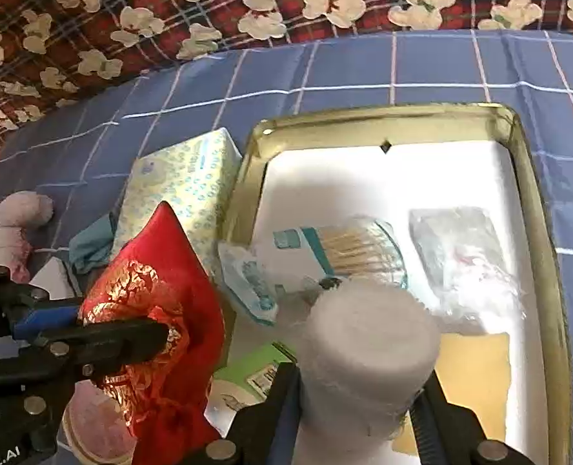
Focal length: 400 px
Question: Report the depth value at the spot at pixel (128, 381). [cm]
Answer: 13.6

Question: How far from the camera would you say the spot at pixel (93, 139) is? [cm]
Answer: 47.4

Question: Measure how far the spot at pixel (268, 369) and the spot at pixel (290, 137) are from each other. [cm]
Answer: 18.3

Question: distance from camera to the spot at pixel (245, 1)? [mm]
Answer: 402

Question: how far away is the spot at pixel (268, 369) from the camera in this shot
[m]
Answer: 0.200

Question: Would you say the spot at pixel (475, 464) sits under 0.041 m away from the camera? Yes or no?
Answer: no

